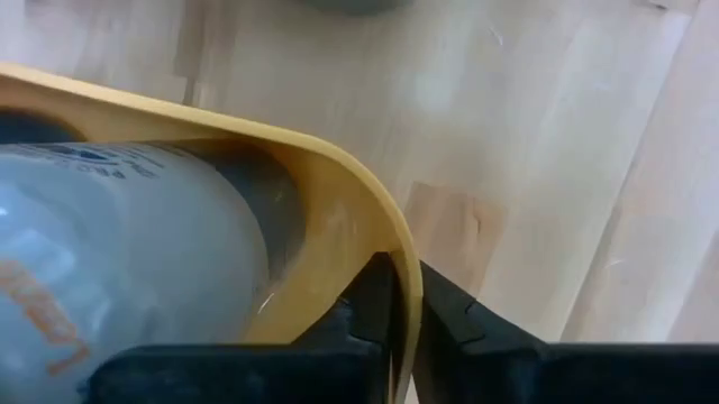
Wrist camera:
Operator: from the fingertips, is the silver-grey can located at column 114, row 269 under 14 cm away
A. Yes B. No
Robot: A. Yes
